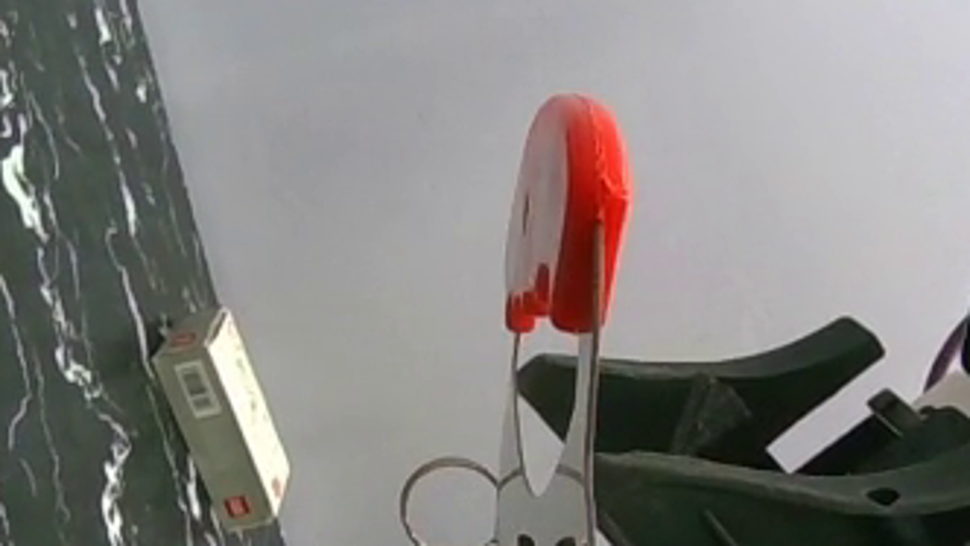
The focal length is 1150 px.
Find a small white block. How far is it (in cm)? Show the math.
Location: (217, 418)
Opposite edges: (183, 319), (267, 524)
Span in the image = sqrt((267 - 183)^2 + (524 - 319)^2) = 222 px
Physical span: about 12.4 cm
Distance from the camera = focal length * physical span / span in the image = 1150 * 12.4 / 222 = 64.2 cm
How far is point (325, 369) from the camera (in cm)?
79.6
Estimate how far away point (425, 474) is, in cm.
80.4
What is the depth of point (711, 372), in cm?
36.3
